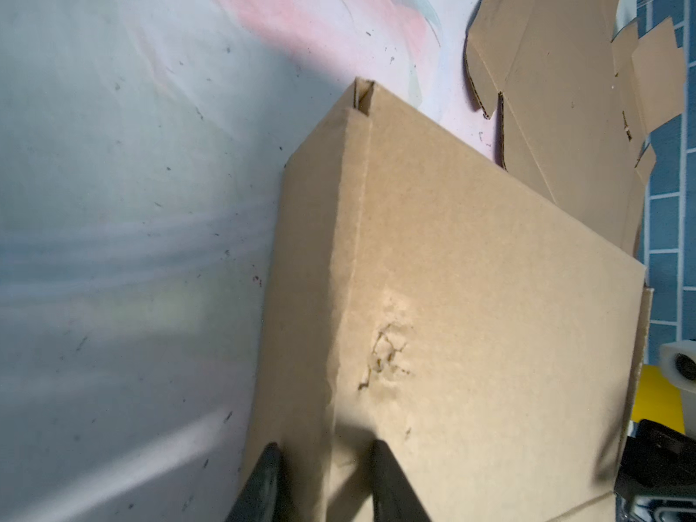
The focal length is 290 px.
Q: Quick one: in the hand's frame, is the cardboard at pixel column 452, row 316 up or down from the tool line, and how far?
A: 2.9 cm up
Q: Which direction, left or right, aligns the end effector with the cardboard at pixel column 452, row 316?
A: right
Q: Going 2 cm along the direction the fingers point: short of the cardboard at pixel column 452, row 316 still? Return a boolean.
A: true
